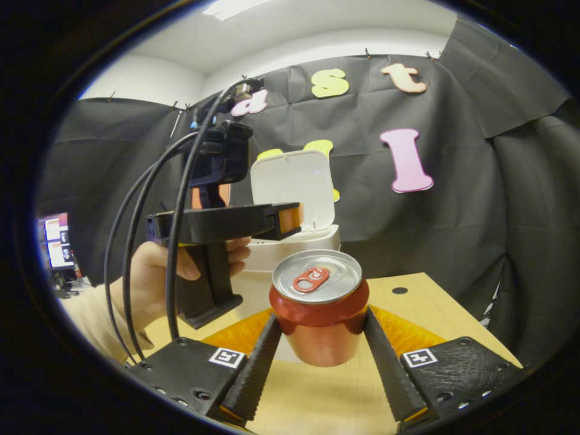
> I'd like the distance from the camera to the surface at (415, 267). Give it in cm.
61.2 centimetres
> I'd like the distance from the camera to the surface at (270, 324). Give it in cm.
10.9 centimetres
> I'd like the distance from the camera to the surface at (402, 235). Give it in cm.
62.7 centimetres
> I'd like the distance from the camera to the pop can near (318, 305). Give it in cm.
9.4 centimetres
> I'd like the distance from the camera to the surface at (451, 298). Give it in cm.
36.2 centimetres
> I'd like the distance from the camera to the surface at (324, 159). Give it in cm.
39.5 centimetres
